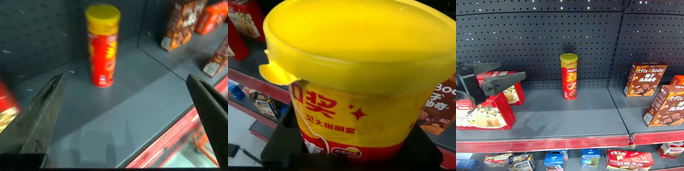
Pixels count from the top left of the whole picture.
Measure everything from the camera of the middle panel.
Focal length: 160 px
### Guess how far the surface at (235, 146) is from the lens.
124.8 centimetres.

### I need to know: is the surface at (254, 49) over 100 centimetres from the camera? True or false?
False.

### how far away is the surface at (431, 127) from the surface at (261, 104)
73.1 centimetres.

### Given the surface at (261, 104) and the surface at (439, 128), return the one closer to the camera.
The surface at (439, 128).

### which is deeper the surface at (431, 127) or the surface at (243, 160)
The surface at (243, 160).

### Can you estimate how far the surface at (254, 49) is from the surface at (439, 128)?
64.8 centimetres.

